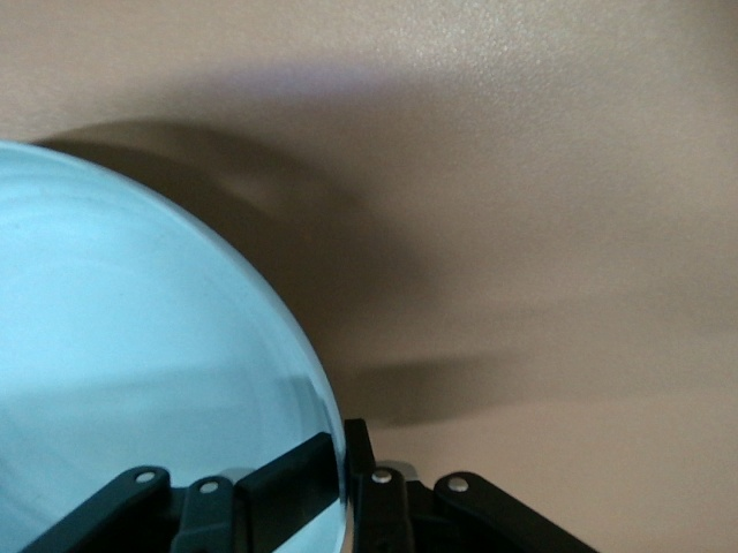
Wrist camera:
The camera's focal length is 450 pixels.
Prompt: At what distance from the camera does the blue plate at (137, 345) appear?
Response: 16.8 cm or so.

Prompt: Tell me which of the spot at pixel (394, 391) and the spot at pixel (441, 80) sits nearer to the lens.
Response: The spot at pixel (441, 80) is closest.

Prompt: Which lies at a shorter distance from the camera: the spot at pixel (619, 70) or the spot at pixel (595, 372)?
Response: The nearer one is the spot at pixel (619, 70).

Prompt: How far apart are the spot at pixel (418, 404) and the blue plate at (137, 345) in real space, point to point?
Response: Close to 11.1 cm.

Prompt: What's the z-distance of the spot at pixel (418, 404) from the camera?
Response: Around 18.1 cm.

